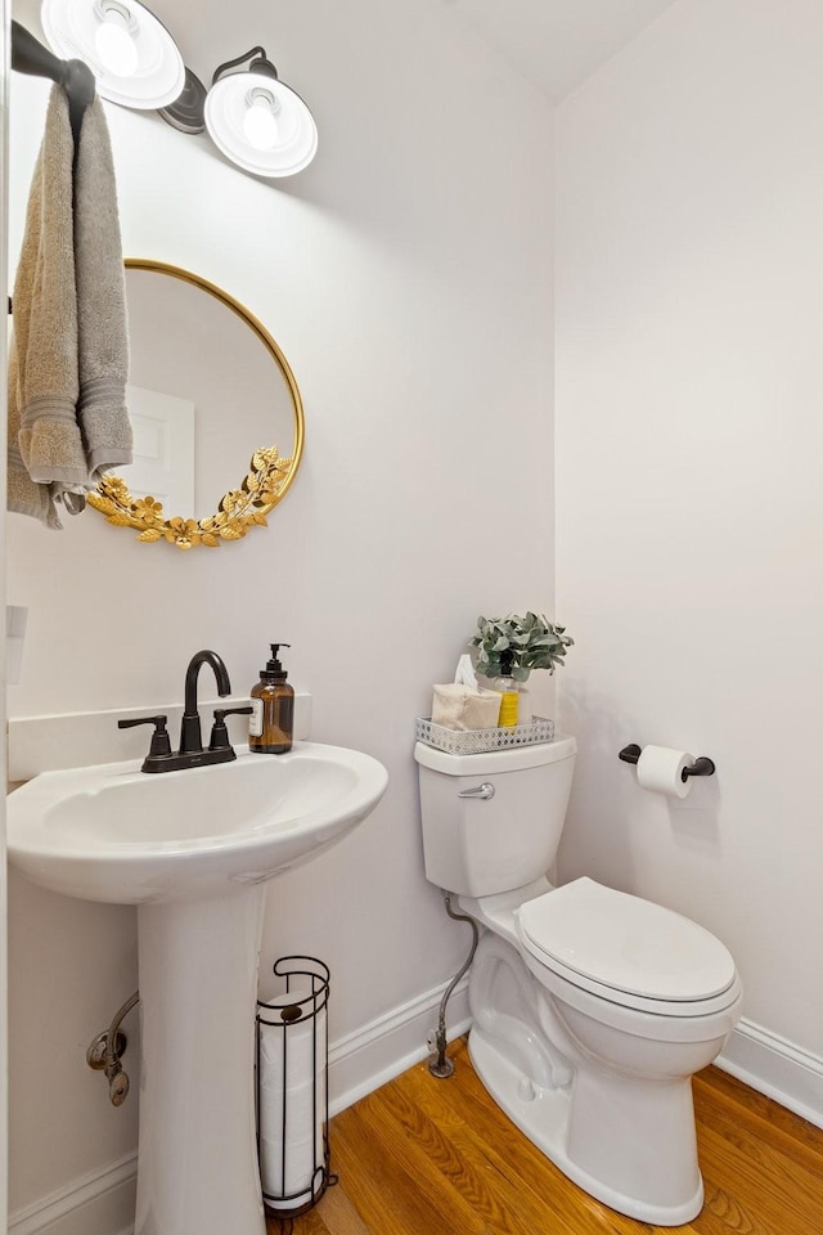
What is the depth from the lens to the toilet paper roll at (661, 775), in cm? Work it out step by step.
Edge pixels: (636, 767), (690, 778)
True size across the view ~ 13.5 cm
Size in pixels = sqrt((690 - 636)**2 + (778 - 767)**2) = 55 px
Focal length ~ 620 px
Depth = focal length * true size / size in pixels = 620 * 13.5 / 55 = 152.2 cm
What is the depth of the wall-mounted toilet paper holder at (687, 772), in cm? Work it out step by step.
Edge pixels: (618, 756), (714, 773)
True size across the view ~ 24.0 cm
Size in pixels = sqrt((714 - 618)**2 + (773 - 756)**2) = 97 px
Depth = focal length * true size / size in pixels = 620 * 24.0 / 97 = 153.4 cm
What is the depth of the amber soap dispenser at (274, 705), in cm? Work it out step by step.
Edge pixels: (274, 643), (270, 755)
True size across the view ~ 21.2 cm
Size in pixels = sqrt((274 - 270)**2 + (755 - 643)**2) = 112 px
Depth = focal length * true size / size in pixels = 620 * 21.2 / 112 = 117.4 cm
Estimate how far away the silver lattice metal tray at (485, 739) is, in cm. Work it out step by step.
Edge pixels: (415, 736), (554, 735)
True size across the view ~ 33.1 cm
Size in pixels = sqrt((554 - 415)**2 + (736 - 735)**2) = 139 px
Depth = focal length * true size / size in pixels = 620 * 33.1 / 139 = 147.6 cm
